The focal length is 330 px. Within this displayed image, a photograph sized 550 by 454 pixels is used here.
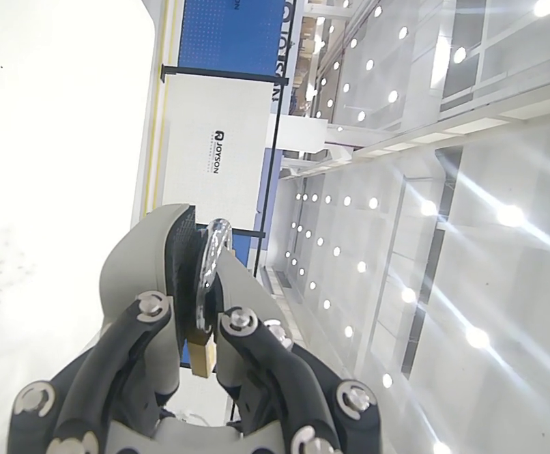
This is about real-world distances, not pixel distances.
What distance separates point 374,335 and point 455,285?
84.65 inches

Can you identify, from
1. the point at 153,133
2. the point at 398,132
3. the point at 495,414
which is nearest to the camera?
the point at 153,133

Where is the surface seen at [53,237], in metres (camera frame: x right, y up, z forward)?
(-0.264, -0.012, 0.346)

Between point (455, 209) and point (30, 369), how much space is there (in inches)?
306.71

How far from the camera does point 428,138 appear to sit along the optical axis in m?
7.346

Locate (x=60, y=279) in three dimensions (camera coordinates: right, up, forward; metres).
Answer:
(-0.280, -0.069, 0.379)

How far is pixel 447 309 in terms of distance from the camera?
7010 millimetres

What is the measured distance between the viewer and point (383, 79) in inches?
310.09

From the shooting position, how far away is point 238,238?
3282mm

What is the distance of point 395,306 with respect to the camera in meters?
7.802

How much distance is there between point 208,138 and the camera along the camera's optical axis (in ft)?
10.219

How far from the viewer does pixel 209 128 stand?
3101mm

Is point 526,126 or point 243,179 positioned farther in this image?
point 526,126

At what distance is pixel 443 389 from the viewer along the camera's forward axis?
6835 millimetres

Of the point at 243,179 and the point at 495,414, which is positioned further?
the point at 495,414

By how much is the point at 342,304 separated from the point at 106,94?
8.998m

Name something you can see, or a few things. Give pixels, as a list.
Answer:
- silver shackle (215, 237)

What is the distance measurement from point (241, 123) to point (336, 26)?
7485 millimetres
